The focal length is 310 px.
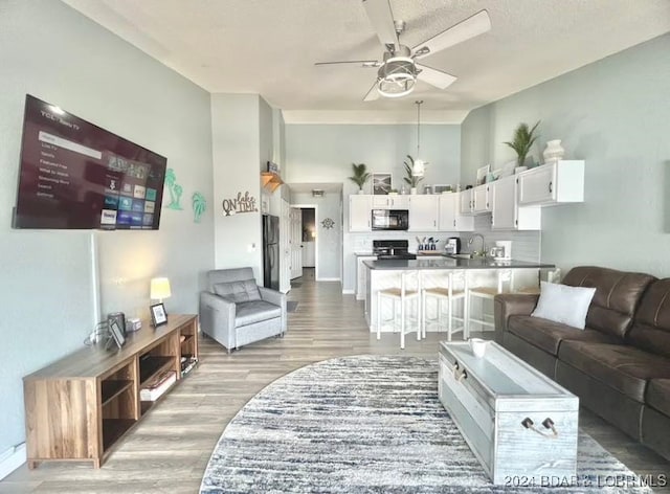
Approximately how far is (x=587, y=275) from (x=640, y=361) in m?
1.20

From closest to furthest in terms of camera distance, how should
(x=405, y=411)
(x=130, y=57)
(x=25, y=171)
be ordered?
(x=25, y=171), (x=405, y=411), (x=130, y=57)

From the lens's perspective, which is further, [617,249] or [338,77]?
[338,77]

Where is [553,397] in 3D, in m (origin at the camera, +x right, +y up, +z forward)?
(1.15, -0.79, 1.62)

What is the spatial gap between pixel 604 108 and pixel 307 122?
4819mm

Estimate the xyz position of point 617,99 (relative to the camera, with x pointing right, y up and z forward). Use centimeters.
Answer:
(285, 149, 311)

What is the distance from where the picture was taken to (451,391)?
227 cm

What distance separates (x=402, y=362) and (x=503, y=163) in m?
3.58

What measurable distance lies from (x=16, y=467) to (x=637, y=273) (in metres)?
4.77

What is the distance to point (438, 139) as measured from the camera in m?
6.43

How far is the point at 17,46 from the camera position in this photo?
1.93 metres

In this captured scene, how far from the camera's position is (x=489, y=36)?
3059 millimetres

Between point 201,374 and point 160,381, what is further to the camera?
point 201,374

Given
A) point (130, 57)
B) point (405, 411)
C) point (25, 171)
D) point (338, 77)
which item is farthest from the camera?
point (338, 77)

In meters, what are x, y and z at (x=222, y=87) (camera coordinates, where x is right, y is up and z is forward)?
(-1.57, 2.23, 4.30)

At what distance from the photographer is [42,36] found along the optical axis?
2.10 m

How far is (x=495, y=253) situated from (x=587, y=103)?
7.21 ft

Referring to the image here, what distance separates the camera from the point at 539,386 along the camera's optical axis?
1.76m

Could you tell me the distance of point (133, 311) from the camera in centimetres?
297

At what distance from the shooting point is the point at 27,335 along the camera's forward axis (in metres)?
1.97

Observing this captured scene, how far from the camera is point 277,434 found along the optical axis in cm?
211

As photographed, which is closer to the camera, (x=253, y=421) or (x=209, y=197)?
(x=253, y=421)

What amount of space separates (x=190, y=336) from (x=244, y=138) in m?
2.91
